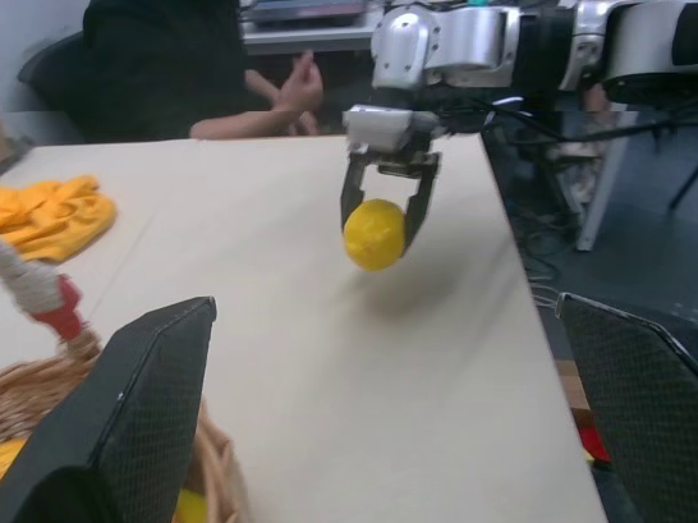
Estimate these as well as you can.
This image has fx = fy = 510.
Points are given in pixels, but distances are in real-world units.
* **d(the spot at pixel [463, 123], the spot at pixel [398, 436]):** 10 inches
* **camera depth of the spot at pixel [651, 513]:** 3 inches
* **distance camera to the spot at pixel [389, 342]:** 16 inches
* **farther object (the spot at pixel [354, 127] | the spot at pixel [180, 336]):** The spot at pixel [354, 127]
* **d(the spot at pixel [180, 336], the spot at pixel [389, 342]):** 13 inches
* **the spot at pixel [532, 326] camera depth:** 16 inches
* **Euclidean distance the spot at pixel [354, 127] to the spot at pixel [651, 513]:** 13 inches
